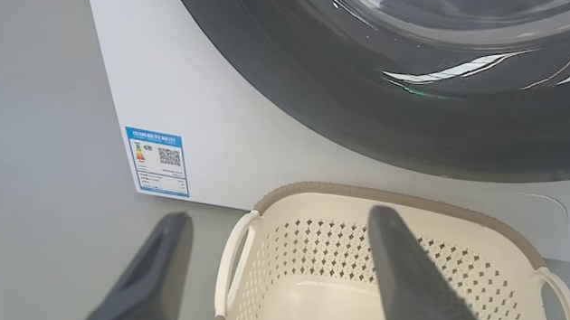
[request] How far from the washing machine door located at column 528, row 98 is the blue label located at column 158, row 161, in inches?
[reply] about 15.7 in
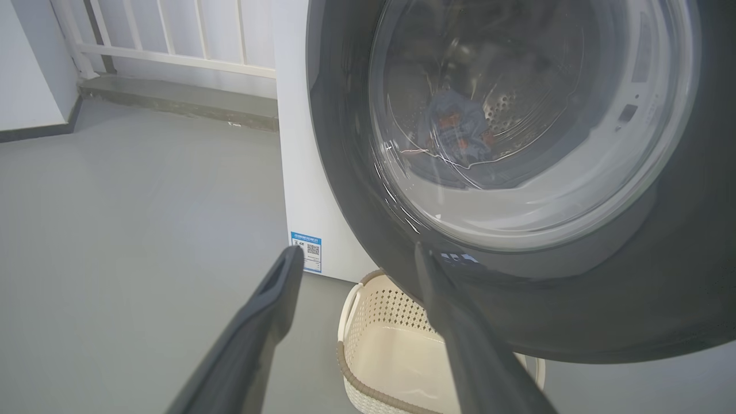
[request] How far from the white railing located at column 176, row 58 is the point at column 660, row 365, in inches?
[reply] about 70.0 in
